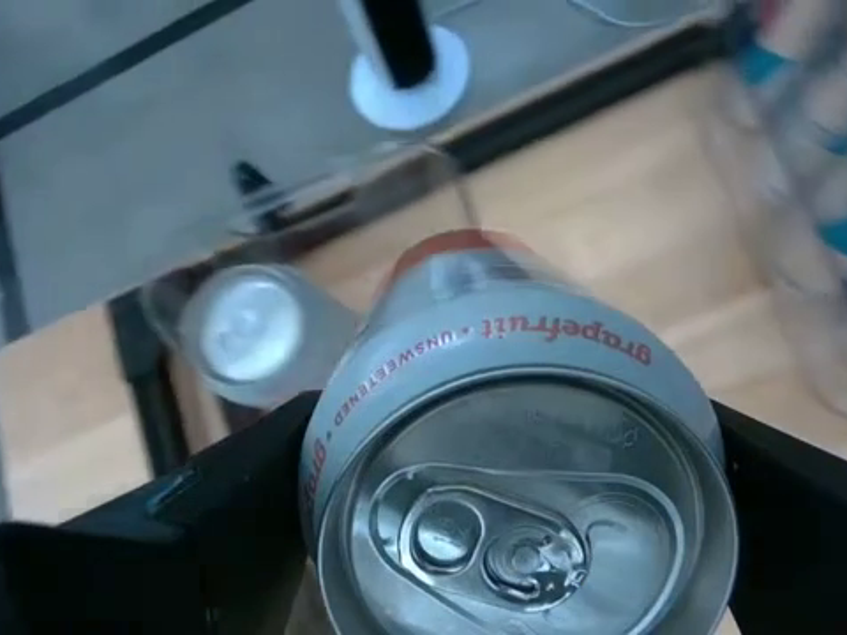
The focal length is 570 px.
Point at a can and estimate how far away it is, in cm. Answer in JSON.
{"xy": [521, 512], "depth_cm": 7.6}
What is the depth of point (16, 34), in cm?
160.9
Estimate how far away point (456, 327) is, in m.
0.079
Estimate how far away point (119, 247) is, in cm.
133.2
